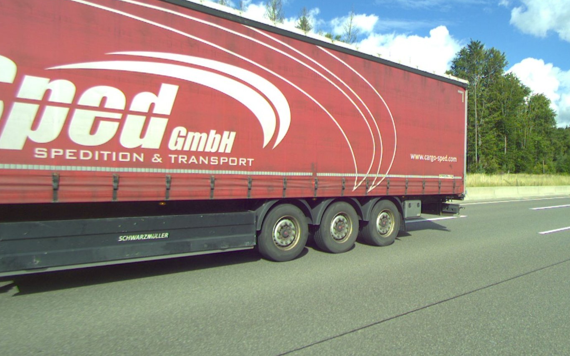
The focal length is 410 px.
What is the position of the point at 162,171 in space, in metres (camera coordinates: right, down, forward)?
(-1.75, -0.10, 6.19)

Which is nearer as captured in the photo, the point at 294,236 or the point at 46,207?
the point at 46,207

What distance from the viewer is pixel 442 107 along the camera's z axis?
9742mm

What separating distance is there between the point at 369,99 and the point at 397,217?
263 cm

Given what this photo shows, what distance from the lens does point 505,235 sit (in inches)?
393

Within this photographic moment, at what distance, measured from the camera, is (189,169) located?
6132mm

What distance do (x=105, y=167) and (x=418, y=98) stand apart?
670 centimetres

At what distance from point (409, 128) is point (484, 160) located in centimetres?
7218

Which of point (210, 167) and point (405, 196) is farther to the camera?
point (405, 196)

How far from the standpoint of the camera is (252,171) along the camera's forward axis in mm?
6725

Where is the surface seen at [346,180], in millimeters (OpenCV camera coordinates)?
(1201, 40, 7938)

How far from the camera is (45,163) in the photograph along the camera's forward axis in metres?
5.15

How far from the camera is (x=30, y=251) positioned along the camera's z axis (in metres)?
5.31

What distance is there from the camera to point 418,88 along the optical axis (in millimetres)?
9224

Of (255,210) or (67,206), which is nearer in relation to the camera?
(67,206)

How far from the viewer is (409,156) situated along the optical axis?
29.7 ft

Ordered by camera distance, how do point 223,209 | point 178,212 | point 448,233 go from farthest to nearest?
point 448,233, point 223,209, point 178,212

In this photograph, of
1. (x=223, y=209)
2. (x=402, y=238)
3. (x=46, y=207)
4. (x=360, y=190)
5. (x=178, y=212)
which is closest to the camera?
(x=46, y=207)

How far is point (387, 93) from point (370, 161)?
1500mm

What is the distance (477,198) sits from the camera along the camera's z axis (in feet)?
79.5

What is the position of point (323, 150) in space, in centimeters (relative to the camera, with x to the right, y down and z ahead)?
(71, -50, 757)

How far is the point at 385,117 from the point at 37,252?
21.0 ft

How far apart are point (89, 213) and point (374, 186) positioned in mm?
5115
